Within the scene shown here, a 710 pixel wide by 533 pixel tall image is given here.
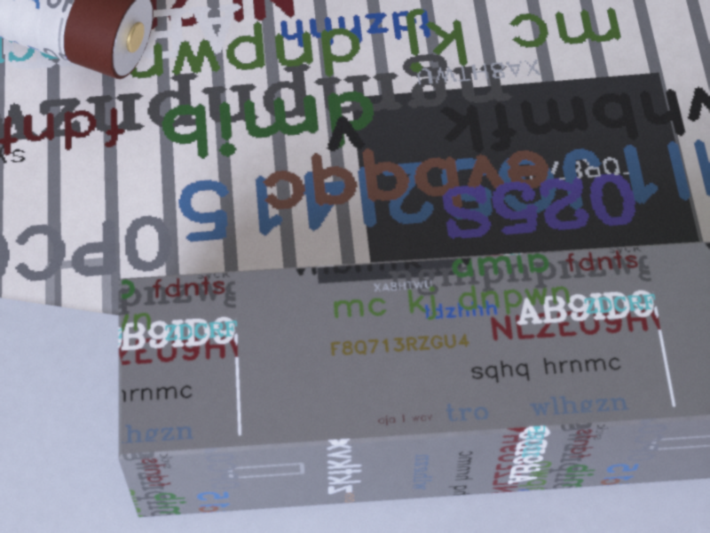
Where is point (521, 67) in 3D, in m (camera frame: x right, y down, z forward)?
(0.049, -0.058, 0.458)

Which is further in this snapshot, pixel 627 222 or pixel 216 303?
pixel 627 222

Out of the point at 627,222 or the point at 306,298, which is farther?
the point at 627,222

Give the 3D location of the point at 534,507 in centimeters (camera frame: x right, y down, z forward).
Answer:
(4.5, 6.0, 39.0)

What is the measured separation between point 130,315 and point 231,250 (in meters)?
0.06

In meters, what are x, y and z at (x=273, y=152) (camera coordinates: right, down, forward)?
(-0.023, -0.032, 0.443)

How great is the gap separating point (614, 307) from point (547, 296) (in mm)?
16

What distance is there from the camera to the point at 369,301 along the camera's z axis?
1.227ft

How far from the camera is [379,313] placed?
37.3 cm

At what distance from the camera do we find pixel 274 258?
42.6 centimetres

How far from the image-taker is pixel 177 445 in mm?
356

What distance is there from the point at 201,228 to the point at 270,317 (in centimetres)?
6.6

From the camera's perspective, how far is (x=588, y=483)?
1.280ft

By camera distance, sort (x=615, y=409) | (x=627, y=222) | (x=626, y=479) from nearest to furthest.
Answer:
(x=615, y=409) < (x=626, y=479) < (x=627, y=222)

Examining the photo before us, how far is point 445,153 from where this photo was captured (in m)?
0.44

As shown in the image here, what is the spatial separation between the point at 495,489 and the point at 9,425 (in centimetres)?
12.5

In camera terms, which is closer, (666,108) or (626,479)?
(626,479)

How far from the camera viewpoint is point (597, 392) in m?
0.36

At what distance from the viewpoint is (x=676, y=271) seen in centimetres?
37.8

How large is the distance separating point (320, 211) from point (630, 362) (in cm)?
10.7

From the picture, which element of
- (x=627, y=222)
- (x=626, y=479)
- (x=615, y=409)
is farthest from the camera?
(x=627, y=222)

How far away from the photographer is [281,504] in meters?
0.39

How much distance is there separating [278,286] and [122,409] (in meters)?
0.05
